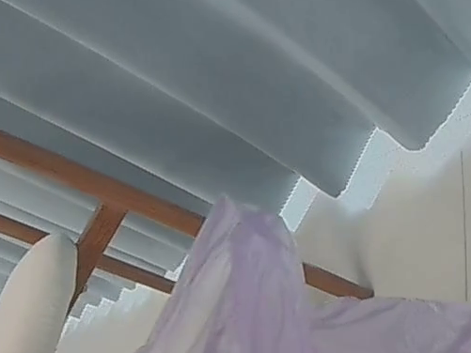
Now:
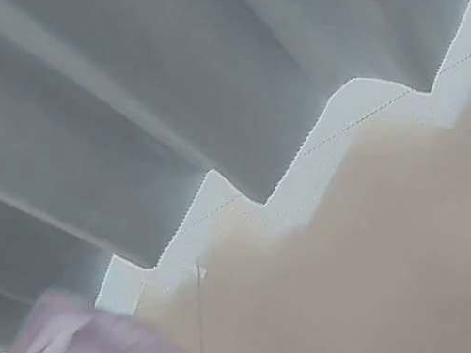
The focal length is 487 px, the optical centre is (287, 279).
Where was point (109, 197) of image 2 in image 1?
[400, 79]
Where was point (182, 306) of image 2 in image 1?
[440, 192]
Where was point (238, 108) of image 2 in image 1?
out of view
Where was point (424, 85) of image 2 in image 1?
out of view
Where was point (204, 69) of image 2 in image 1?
out of view
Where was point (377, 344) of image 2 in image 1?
out of view
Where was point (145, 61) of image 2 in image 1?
out of view
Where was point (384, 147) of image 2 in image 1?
out of view
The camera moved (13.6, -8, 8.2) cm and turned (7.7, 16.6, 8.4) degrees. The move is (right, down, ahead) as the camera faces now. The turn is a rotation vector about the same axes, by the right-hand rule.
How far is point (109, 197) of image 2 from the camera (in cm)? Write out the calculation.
Match in image 1: (400, 79)
Lens distortion: too large to triangulate
Estimated depth ≈ 52.5 cm
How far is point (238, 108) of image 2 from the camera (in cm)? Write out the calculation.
Match in image 1: out of view, so can't triangulate
Estimated depth ≈ 44.1 cm
